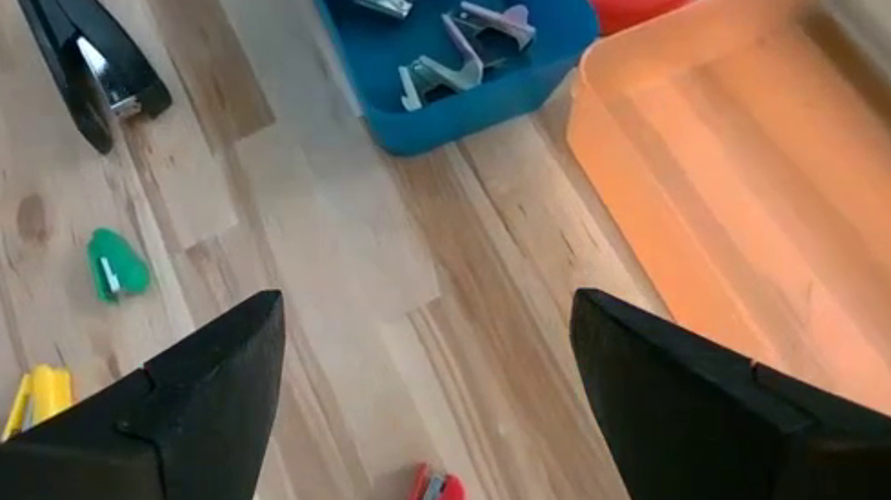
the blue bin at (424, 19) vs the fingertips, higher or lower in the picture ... higher
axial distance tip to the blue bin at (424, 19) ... 11.7 in
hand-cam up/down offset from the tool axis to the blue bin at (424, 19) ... 1.5 in up
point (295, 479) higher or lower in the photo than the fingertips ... lower
